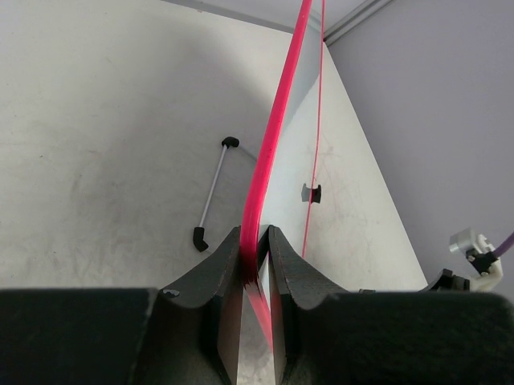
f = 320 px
the thin rod at (211,192) horizontal side vs hand: Left.
jaw tips to the thin rod at (211,192) forward along the approach axis: 155 mm.
